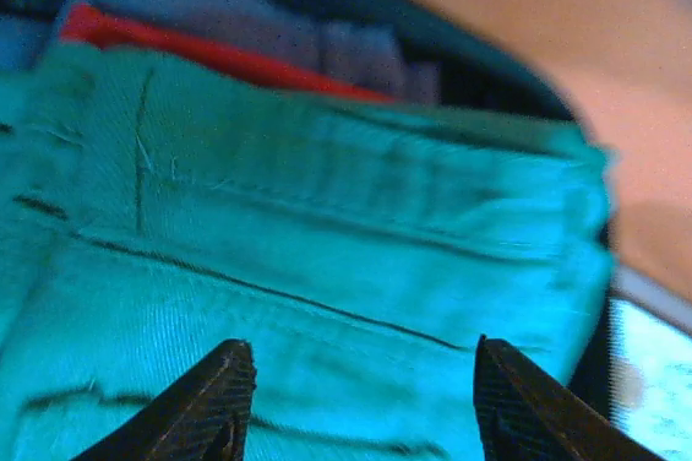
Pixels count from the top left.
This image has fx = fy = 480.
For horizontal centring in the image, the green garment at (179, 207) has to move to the right.
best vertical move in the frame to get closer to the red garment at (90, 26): up
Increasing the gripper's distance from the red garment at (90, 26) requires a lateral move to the right.
